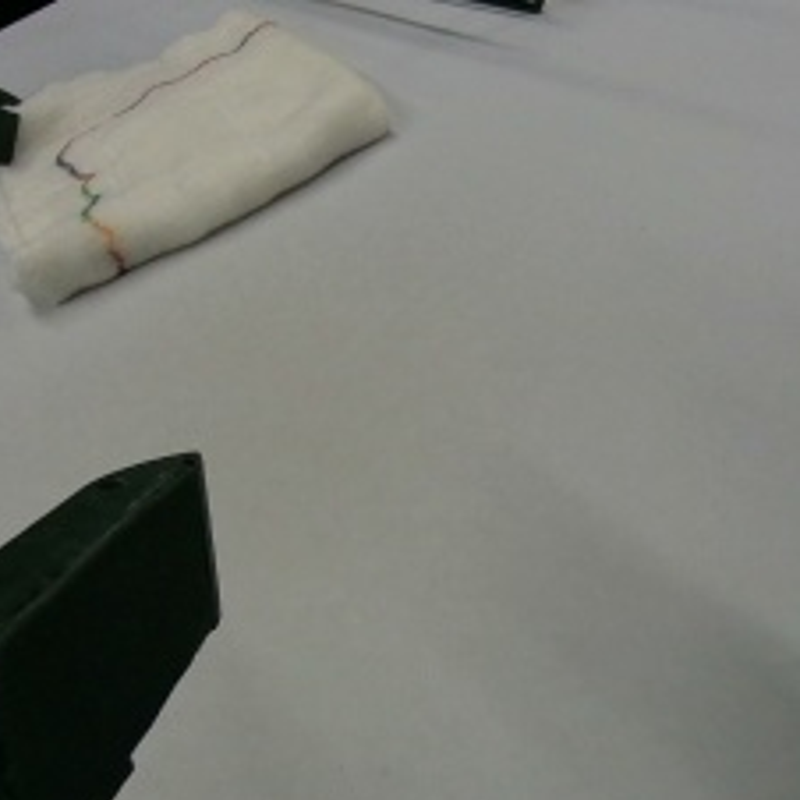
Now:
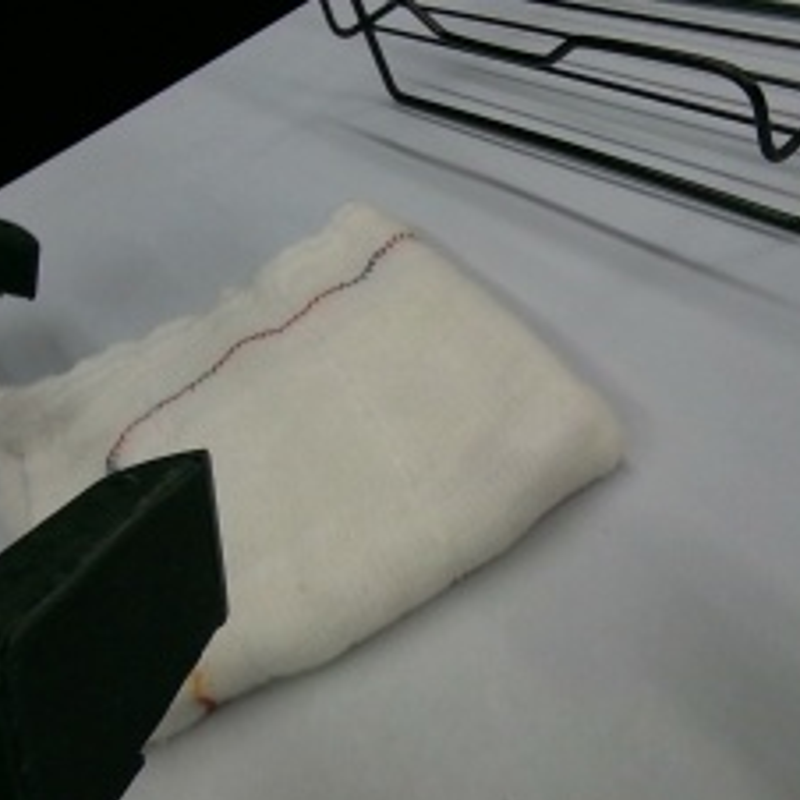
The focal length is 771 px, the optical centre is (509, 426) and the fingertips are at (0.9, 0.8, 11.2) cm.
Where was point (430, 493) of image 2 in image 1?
[261, 138]
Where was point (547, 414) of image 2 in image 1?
[339, 93]
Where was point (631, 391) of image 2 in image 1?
[404, 97]
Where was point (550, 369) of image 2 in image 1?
[344, 74]
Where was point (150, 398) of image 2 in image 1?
[86, 122]
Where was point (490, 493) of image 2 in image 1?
[297, 134]
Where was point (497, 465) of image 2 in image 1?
[304, 120]
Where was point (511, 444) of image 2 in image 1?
[314, 108]
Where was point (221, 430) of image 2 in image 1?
[134, 129]
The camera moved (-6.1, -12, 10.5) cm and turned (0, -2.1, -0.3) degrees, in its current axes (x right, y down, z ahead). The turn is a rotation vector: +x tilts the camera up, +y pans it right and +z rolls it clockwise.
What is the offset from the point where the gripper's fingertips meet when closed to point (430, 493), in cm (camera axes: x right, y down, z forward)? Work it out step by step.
In image 1: (261, 138)
Lens distortion: small
Without the rotation = (261, 138) rotated by (0, 2.1, 0.3) degrees = (293, 140)
Parallax in y = 140 - 493 = -353 px
Pixels from centre = 140 - 426 = -286 px
Depth = (focal length · move down - pixels from centre · move ahead) / parallax = (771 · (-12) - (-286) · 10.5) / (-353) = (-9252 - (-3003)) / (-353) = -6249 / (-353) = 17.7 cm
Right of the camera = (x - centre x) · depth / focal length = (430 - 509) · 17.7 / 771 = -1.8 cm
Down from the camera = (y - centre y) · depth / focal length = (493 - 426) · 17.7 / 771 = 1.5 cm
Offset = (right, down, depth) - fingertips = (-1.8, 1.5, 17.7) - (0.9, 0.8, 11.2) = (-2.7, 0.7, 6.5) cm
If I closed now, would that point be between the fingertips? no
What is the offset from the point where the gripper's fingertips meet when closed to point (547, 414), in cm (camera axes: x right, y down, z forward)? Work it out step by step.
In image 1: (339, 93)
Lens distortion: small
Without the rotation = (339, 93) rotated by (0, 2.1, 0.3) degrees = (370, 95)
Parallax in y = 95 - 414 = -319 px
Pixels from centre = 95 - 426 = -331 px
Depth = (focal length · move down - pixels from centre · move ahead) / parallax = (771 · (-12) - (-331) · 10.5) / (-319) = (-9252 - (-3475.5)) / (-319) = -5776.5 / (-319) = 18.1 cm
Right of the camera = (x - centre x) · depth / focal length = (547 - 509) · 18.1 / 771 = 0.9 cm
Down from the camera = (y - centre y) · depth / focal length = (414 - 426) · 18.1 / 771 = -0.3 cm
Offset = (right, down, depth) - fingertips = (0.9, -0.3, 18.1) - (0.9, 0.8, 11.2) = (0.0, -1.1, 6.9) cm
If I closed now, would that point be between the fingertips? no
